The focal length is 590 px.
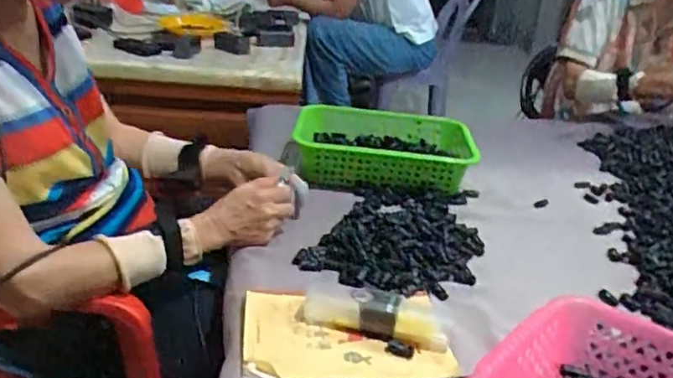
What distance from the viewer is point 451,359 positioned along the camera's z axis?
0.608 metres

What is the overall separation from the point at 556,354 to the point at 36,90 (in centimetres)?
63.3

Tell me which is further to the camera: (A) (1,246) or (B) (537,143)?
(B) (537,143)

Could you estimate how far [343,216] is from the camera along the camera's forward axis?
836 mm

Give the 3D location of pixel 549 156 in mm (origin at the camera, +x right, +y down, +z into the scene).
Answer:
(440, -67, 1231)

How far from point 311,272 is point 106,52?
1.487m

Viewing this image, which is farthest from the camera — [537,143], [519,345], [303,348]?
[537,143]

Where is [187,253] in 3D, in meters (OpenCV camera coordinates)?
(-0.188, 0.081, 0.748)

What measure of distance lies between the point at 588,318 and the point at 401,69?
2233 mm

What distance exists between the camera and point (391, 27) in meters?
2.363

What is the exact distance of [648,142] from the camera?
123.2 centimetres

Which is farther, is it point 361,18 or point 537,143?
point 361,18

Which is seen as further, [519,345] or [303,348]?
[303,348]

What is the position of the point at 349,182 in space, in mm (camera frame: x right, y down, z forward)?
(21, -11, 978)

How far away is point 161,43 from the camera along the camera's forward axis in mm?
2033

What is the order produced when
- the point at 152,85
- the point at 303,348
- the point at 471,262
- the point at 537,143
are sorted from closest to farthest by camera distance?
the point at 303,348, the point at 471,262, the point at 537,143, the point at 152,85

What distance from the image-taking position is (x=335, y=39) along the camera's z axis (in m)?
2.440

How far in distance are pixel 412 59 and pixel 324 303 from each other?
210.4 cm

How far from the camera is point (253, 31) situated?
222.1 cm

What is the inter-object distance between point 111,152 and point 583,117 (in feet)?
3.663

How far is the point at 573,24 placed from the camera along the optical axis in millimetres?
1417

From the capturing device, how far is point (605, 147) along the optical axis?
4.142 feet

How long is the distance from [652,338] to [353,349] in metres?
0.274
